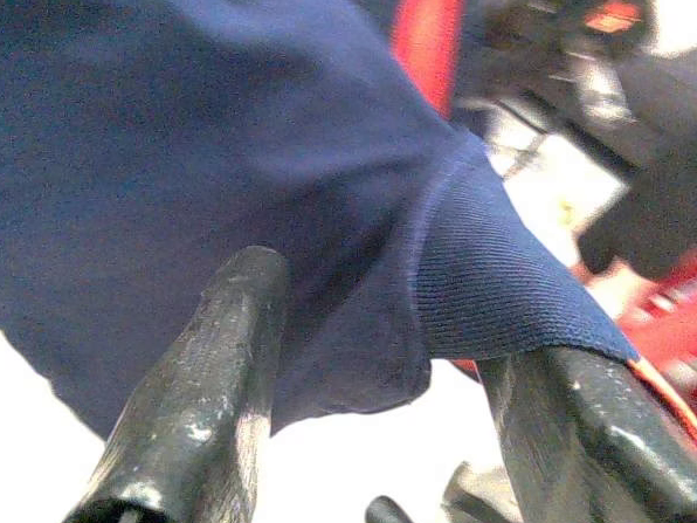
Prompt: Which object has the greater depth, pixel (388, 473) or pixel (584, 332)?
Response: pixel (388, 473)

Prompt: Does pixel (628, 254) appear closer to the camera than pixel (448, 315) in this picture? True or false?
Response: False

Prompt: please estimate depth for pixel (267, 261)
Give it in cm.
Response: 9.0

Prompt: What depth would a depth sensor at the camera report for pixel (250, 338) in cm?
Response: 6.7

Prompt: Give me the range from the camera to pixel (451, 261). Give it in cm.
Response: 8.4

